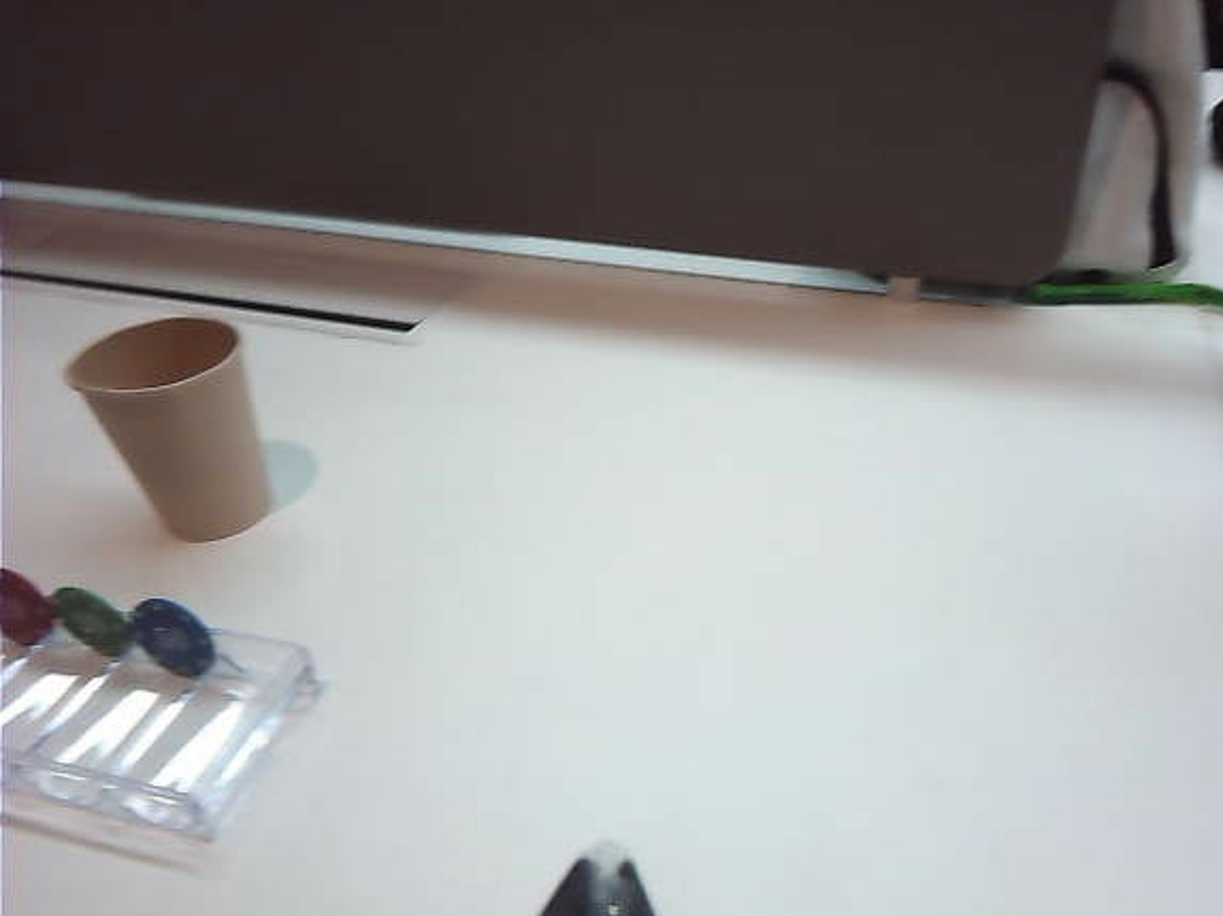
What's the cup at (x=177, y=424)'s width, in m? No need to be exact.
0.07m.
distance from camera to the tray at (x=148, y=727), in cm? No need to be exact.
39cm.
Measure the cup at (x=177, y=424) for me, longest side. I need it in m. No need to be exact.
0.11m.
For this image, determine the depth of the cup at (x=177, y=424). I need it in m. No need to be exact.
0.44m.
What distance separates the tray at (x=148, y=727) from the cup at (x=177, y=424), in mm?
135mm.
